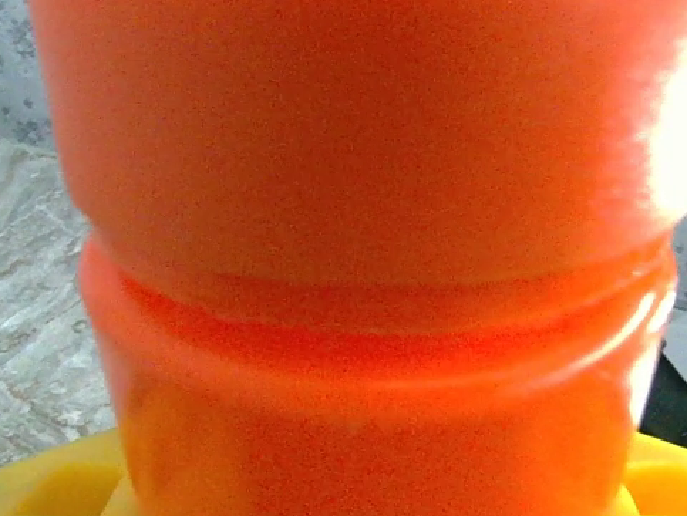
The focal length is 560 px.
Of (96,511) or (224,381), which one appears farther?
(96,511)

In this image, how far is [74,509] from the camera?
2.76 inches

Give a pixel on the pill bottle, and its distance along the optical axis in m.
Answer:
(383, 430), 0.046 m

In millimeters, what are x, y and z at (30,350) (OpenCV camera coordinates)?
(-246, 72, 447)

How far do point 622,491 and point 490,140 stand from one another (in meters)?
0.050

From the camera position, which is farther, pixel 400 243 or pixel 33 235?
pixel 33 235

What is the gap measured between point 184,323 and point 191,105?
19 mm

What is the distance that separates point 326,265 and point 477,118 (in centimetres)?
1.6

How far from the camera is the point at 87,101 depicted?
0.045 meters

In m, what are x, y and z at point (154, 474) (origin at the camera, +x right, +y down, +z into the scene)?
(-0.019, 0.021, 0.056)

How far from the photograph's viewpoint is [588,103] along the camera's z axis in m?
0.040

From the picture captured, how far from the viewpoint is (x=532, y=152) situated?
0.041 m

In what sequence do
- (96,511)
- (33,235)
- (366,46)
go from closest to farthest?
(366,46)
(96,511)
(33,235)

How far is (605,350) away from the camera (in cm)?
4.9

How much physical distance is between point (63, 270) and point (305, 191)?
0.540 meters

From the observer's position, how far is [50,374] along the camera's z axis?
0.437 metres

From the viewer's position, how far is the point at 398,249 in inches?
1.71

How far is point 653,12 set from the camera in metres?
0.039
